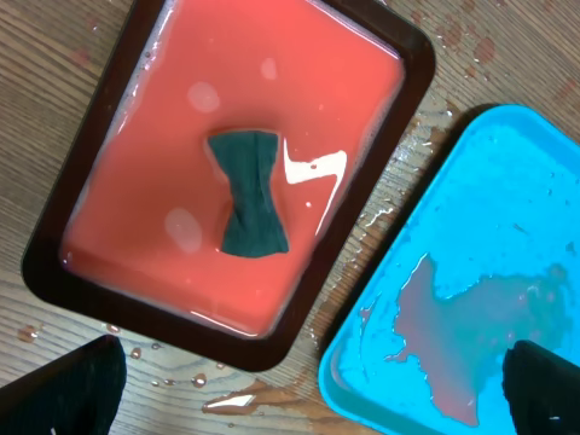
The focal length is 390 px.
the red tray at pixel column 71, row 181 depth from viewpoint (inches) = 10.4
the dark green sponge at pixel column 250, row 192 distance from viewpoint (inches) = 10.8
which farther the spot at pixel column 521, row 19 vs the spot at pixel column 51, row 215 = spot at pixel column 521, row 19
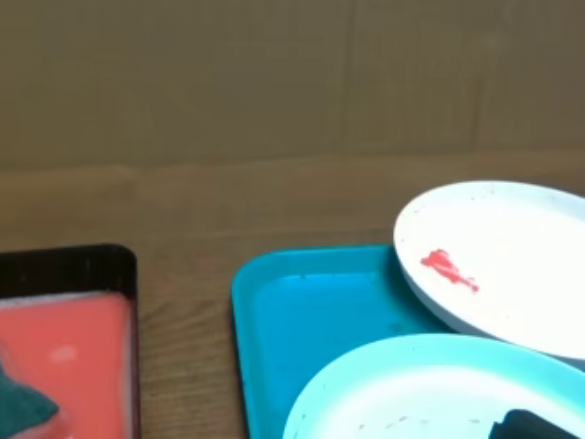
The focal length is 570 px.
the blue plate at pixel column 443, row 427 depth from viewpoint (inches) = 12.1
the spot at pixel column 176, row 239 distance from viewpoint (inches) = 18.5
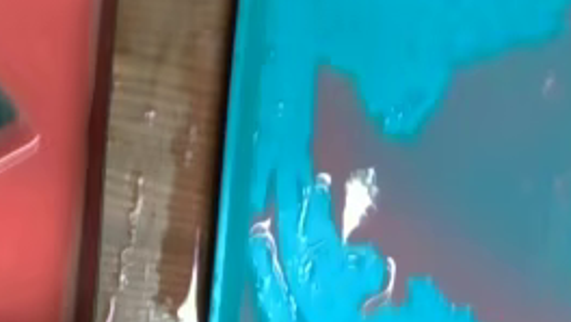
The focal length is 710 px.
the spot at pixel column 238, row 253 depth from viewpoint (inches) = 10.6
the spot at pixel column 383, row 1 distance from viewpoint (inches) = 12.4
